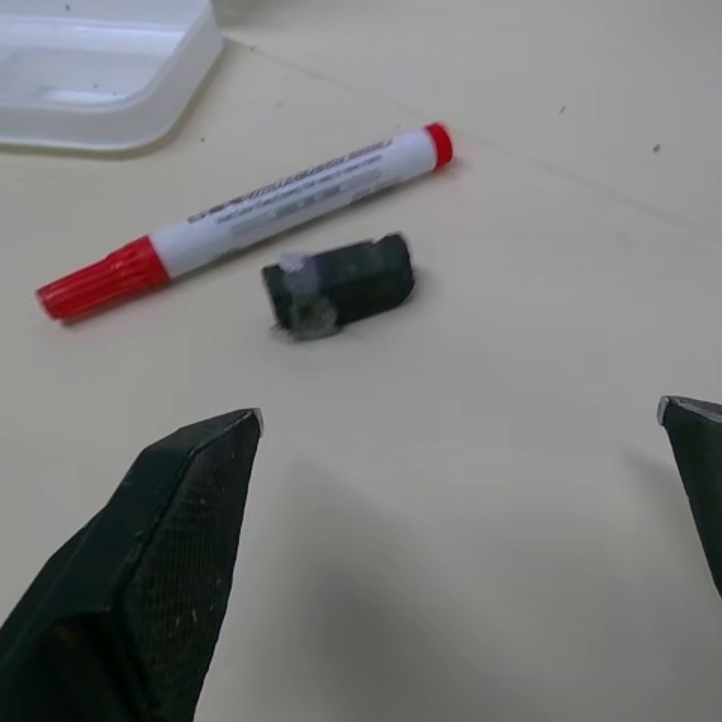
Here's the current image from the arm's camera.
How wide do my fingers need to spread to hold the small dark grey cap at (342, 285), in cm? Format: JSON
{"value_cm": 1.9}
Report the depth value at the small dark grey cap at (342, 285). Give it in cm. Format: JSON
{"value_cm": 14.5}
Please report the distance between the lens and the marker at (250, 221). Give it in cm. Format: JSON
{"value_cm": 16.2}
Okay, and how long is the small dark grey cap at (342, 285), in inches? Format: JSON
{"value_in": 1.4}
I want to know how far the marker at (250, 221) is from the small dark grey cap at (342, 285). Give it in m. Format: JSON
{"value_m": 0.037}
